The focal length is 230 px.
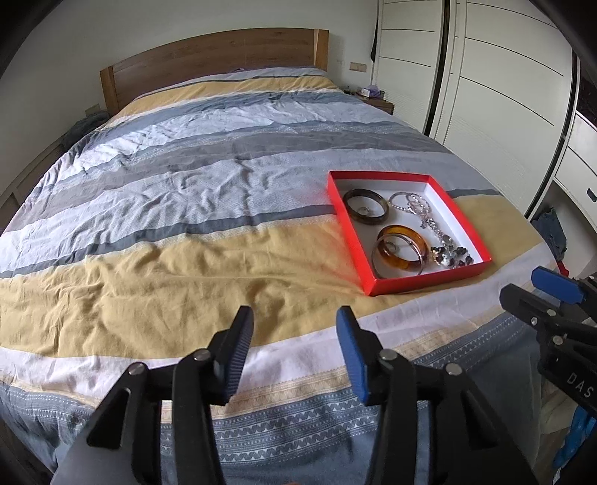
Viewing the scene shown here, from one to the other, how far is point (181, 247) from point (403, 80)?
1.95m

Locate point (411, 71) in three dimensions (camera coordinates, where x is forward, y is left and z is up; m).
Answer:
(1.156, -0.867, 1.347)

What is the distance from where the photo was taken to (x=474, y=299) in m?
0.22

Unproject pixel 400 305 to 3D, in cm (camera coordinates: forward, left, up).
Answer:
(22.3, -11.2, -5.8)

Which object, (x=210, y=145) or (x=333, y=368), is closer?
(x=333, y=368)

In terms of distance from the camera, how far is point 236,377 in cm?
7.3

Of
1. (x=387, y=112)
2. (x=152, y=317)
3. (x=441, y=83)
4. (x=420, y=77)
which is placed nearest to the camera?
(x=152, y=317)

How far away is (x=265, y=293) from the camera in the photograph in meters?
0.24

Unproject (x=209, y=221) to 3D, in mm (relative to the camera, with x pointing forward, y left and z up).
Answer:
(318, 127, 44)

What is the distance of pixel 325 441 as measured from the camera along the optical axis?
0.14m

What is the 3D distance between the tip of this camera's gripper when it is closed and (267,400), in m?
0.10

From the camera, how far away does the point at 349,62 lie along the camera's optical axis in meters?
1.48

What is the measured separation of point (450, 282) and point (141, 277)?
39.3 centimetres

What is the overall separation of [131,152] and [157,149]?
0.398ft

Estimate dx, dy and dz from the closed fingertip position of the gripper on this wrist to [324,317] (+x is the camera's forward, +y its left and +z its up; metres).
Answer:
(0.096, -0.029, -0.033)

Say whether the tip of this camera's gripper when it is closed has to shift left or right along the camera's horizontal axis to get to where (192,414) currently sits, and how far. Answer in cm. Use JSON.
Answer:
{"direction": "left", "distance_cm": 2.7}

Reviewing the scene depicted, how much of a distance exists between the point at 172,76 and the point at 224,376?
1.97 metres

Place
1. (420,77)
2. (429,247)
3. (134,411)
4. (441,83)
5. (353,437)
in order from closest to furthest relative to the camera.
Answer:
1. (134,411)
2. (353,437)
3. (429,247)
4. (441,83)
5. (420,77)

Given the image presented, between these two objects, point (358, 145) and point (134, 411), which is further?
point (358, 145)

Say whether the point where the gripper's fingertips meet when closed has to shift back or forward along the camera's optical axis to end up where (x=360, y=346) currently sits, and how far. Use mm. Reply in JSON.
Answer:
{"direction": "back", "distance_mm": 52}

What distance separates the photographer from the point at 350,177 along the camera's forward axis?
356 mm

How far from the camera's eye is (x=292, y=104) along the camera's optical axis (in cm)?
83.6

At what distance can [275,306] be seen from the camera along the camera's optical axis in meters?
0.23

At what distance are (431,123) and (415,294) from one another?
1.60 metres

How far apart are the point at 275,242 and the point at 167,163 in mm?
367

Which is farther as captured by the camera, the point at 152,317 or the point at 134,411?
the point at 152,317

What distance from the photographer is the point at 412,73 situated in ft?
3.79
